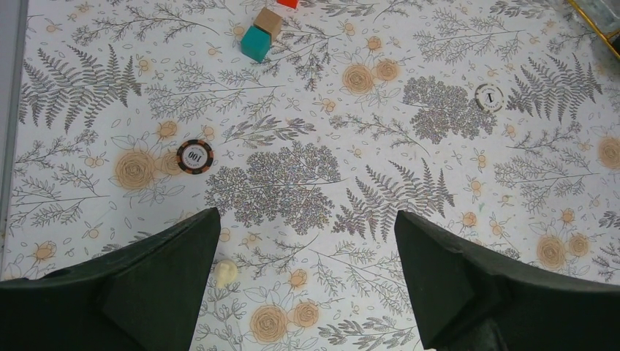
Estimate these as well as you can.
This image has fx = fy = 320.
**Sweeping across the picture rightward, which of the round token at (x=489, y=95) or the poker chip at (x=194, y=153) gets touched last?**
the round token

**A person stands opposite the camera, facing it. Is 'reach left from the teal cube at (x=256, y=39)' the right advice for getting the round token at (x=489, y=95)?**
yes

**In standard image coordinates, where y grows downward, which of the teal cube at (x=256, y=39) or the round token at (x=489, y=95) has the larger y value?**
the round token

